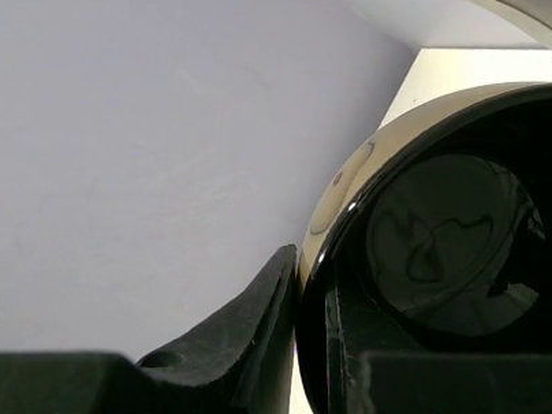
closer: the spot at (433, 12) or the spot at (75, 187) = spot at (433, 12)
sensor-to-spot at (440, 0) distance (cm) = 37.9
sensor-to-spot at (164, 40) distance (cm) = 58.5
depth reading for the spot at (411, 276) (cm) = 17.4
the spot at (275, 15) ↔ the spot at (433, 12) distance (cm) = 21.9
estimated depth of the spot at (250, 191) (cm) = 64.1
